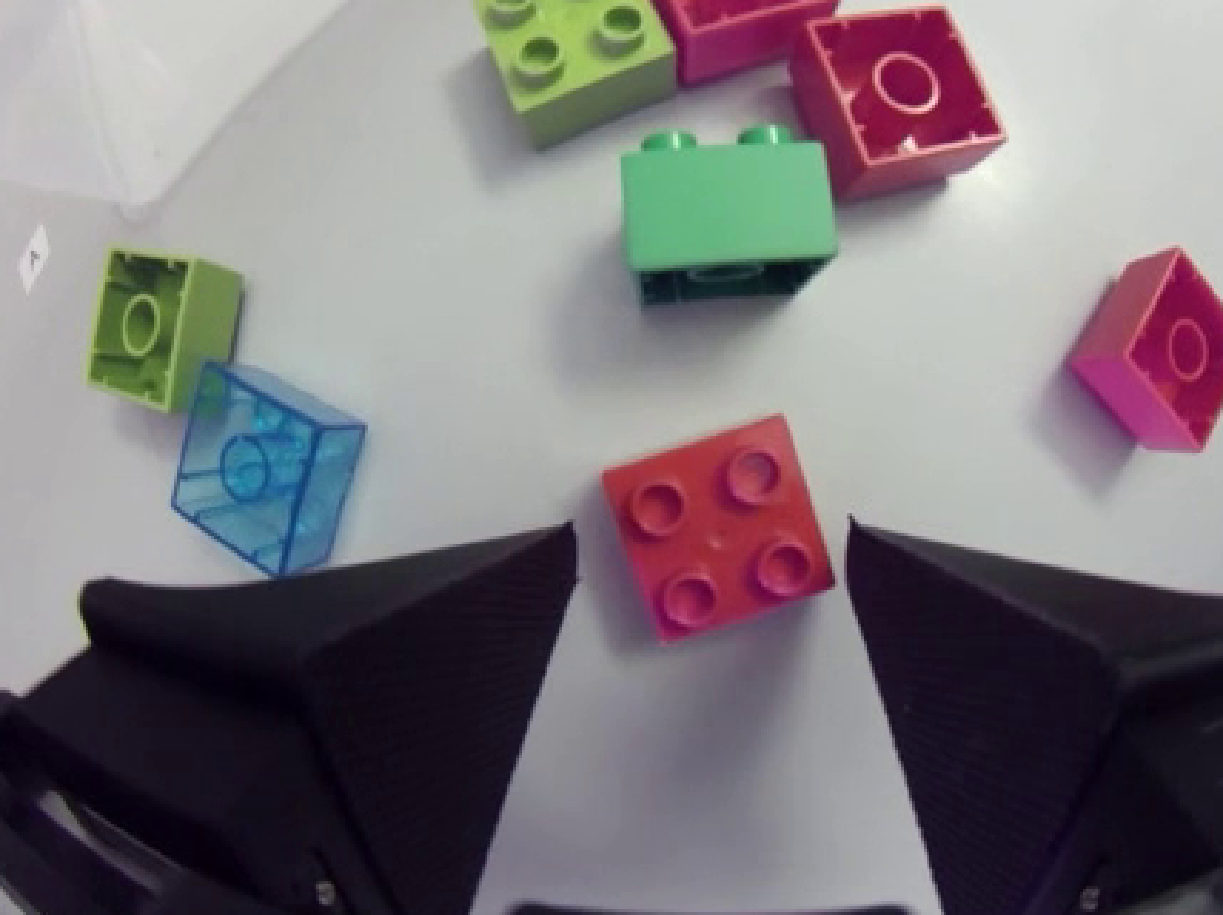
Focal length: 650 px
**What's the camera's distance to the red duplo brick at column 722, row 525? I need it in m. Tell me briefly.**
0.103 m or so.

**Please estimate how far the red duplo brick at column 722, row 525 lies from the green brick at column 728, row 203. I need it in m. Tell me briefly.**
Roughly 0.051 m.

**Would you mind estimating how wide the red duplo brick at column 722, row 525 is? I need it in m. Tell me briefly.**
Approximately 0.032 m.

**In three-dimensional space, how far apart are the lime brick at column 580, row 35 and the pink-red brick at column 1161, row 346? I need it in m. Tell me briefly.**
Approximately 0.132 m.

